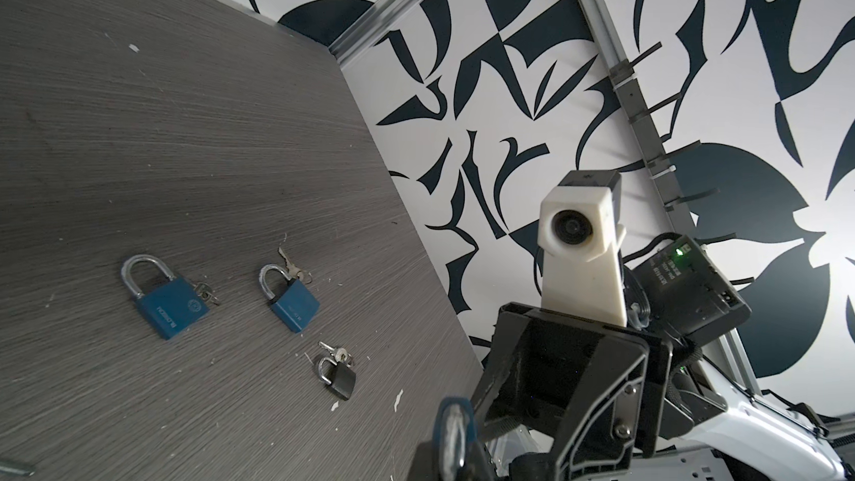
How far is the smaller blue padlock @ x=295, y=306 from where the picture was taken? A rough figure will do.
363 millimetres

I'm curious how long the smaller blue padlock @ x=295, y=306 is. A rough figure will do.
72 millimetres

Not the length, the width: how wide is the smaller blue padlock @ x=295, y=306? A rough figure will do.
42 millimetres

